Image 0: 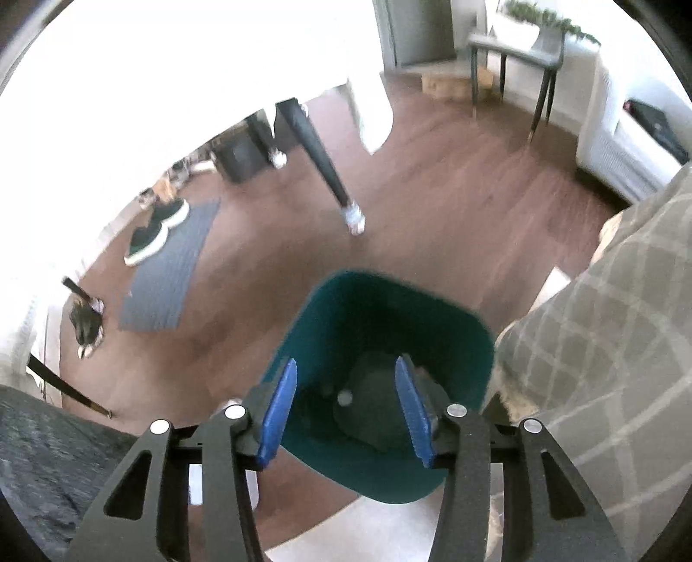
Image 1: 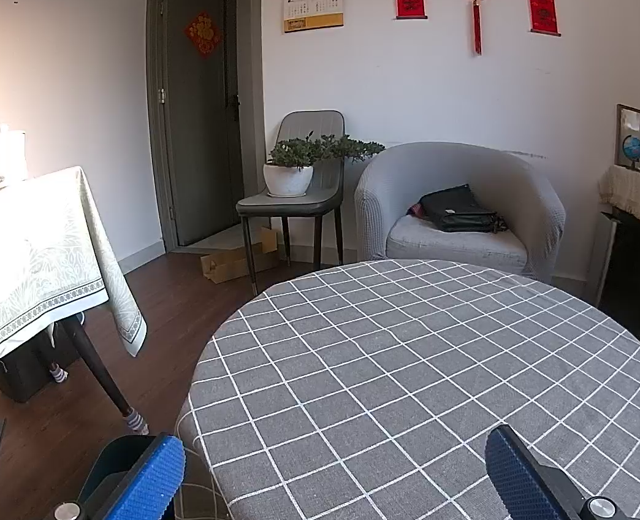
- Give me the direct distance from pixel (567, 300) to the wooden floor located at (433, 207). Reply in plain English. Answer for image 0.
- Going straight from pixel (567, 300) to the wooden floor located at (433, 207) covers 619 millimetres.
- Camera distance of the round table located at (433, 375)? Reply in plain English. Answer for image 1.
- The round table located at (433, 375) lies at roughly 300 millimetres from the camera.
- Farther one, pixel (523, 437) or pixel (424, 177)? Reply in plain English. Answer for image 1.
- Out of pixel (523, 437) and pixel (424, 177), the one further from the camera is pixel (424, 177).
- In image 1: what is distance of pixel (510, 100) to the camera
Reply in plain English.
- Relative to the camera, pixel (510, 100) sits at a depth of 1469 millimetres.
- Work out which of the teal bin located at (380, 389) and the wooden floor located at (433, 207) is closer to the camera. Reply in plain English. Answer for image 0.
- The teal bin located at (380, 389) and the wooden floor located at (433, 207) differ in depth, and the closer of them is the teal bin.
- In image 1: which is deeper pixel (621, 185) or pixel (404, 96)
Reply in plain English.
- Of pixel (621, 185) and pixel (404, 96), the camera is farther from pixel (404, 96).
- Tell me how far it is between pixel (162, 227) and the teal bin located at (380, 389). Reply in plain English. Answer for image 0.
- The actual distance between pixel (162, 227) and the teal bin located at (380, 389) is close to 1050 millimetres.
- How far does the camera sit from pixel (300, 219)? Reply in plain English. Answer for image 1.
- In camera coordinates, pixel (300, 219) has a depth of 2036 millimetres.
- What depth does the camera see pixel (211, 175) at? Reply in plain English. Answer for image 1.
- Seen from the camera, pixel (211, 175) lies at a depth of 2796 millimetres.
